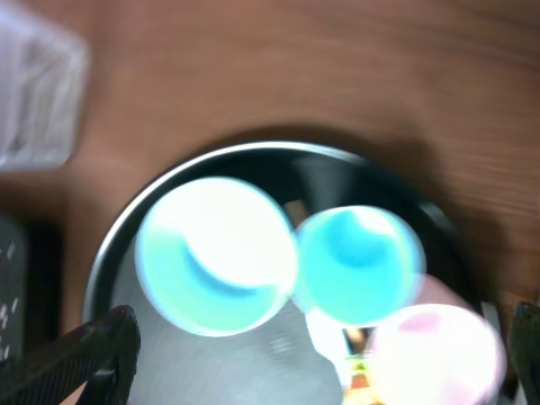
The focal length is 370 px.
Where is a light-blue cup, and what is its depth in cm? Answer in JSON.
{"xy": [216, 251], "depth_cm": 31.7}
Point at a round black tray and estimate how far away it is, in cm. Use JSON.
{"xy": [276, 371], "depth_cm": 32.6}
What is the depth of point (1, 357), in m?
0.359
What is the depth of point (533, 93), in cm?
28.4
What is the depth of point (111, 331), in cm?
8.2
